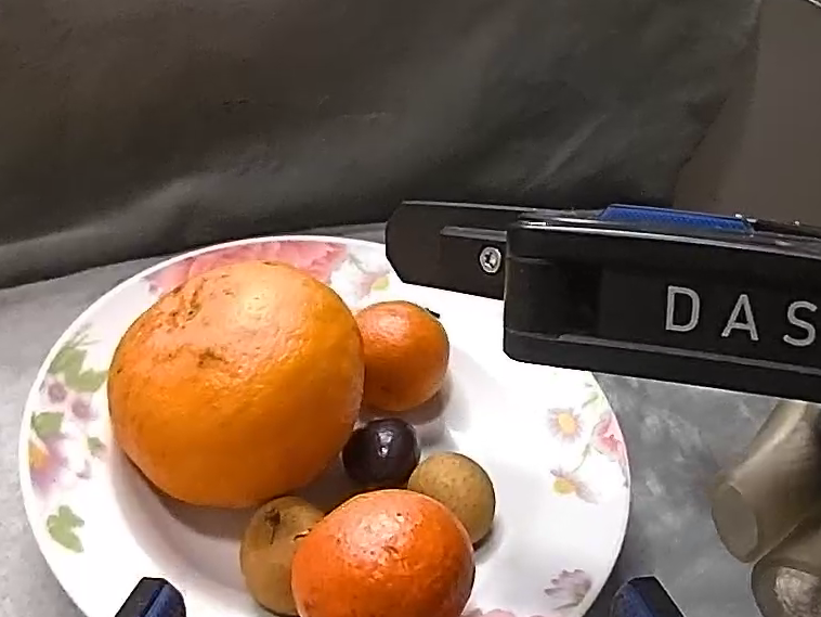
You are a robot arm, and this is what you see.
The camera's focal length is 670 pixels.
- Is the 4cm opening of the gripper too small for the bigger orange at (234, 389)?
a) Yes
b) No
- a) Yes
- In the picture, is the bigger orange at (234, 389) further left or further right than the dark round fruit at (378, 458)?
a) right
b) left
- b) left
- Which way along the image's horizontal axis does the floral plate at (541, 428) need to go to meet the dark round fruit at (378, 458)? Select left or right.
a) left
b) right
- a) left
